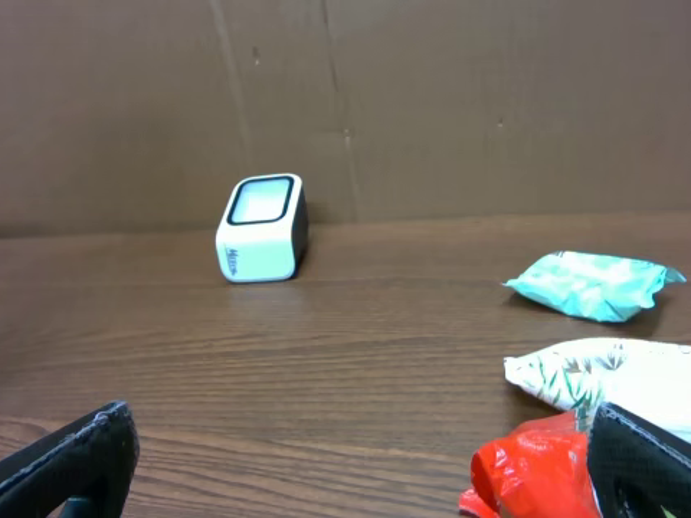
> which of the red pack and point <396, 333> does the camera see from farther away
Point <396, 333>
> At which pixel can you see a white pouch, and how far away, in centimeters?
<683, 382>, 25.5 centimeters
> How far is it from point <196, 52> over to point <628, 215> (centimeters)?
57.5 centimeters
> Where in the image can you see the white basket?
No white basket in view, so I can't say.
> Does this frame include the teal packet?
Yep
> From this vantage point, how far off is point <265, 160> (centimeters)?
65.2 centimeters
